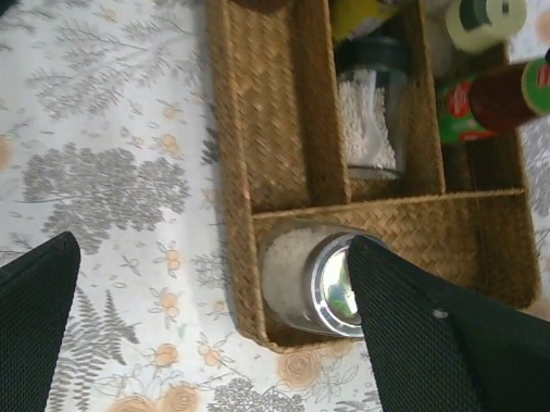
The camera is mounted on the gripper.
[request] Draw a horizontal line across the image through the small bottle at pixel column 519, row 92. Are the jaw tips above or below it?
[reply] Below.
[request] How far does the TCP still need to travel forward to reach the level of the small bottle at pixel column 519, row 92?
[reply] 17.6 centimetres.
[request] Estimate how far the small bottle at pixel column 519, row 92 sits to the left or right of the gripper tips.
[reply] 21.0 centimetres right.
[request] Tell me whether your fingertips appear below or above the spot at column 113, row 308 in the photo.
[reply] Above.
